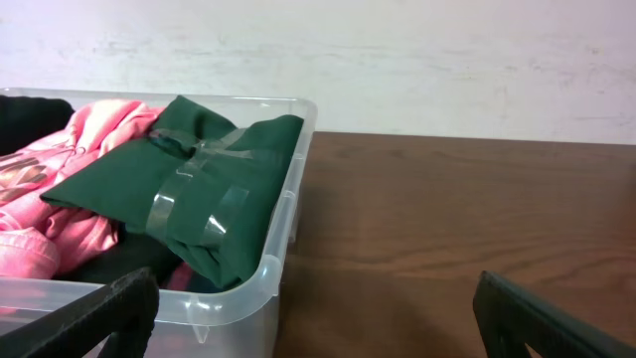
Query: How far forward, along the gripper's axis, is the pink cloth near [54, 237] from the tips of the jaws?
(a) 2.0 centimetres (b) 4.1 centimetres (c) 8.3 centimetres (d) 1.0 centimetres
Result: c
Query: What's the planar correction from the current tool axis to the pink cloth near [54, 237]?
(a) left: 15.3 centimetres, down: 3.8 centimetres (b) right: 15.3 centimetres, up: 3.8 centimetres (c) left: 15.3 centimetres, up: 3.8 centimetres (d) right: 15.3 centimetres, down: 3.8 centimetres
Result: a
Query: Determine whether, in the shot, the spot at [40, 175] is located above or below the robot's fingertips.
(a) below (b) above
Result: b
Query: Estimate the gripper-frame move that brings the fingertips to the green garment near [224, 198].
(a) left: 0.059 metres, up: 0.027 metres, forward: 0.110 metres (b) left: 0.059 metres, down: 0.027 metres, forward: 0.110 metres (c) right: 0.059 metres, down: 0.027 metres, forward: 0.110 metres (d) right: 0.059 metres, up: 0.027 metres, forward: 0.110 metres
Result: b
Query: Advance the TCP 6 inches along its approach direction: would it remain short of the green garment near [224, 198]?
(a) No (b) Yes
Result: a
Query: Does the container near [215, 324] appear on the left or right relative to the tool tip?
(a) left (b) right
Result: a
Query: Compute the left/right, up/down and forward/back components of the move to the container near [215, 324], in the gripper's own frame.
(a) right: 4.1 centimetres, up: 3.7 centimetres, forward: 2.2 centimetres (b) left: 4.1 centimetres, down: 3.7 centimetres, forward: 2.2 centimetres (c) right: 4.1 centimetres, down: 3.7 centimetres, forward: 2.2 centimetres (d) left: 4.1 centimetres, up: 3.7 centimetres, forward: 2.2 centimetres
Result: b
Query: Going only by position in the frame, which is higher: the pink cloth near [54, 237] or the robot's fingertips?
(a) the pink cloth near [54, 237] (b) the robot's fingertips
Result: a
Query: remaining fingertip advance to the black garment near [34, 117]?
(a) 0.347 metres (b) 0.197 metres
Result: b
